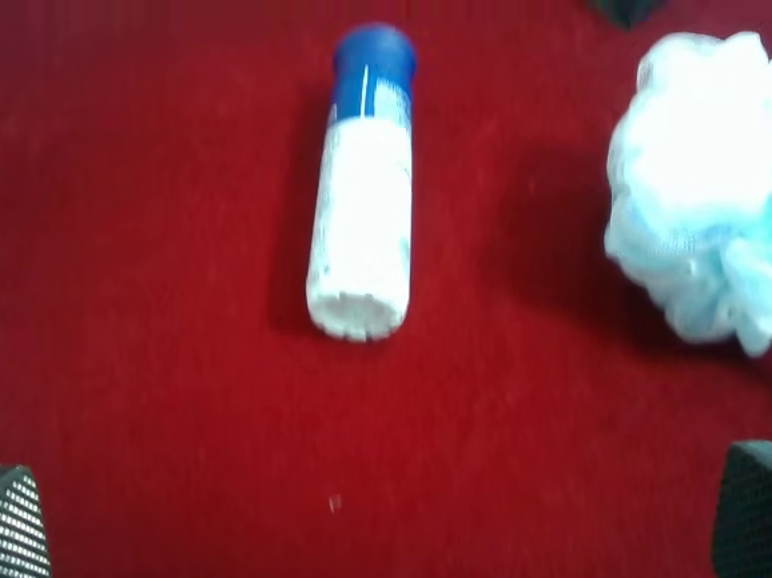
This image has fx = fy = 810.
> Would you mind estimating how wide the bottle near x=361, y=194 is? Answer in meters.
Roughly 0.048 meters
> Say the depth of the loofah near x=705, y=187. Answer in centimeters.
Roughly 35.2 centimeters
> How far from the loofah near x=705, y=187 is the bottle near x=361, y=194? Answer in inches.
Roughly 6.1 inches
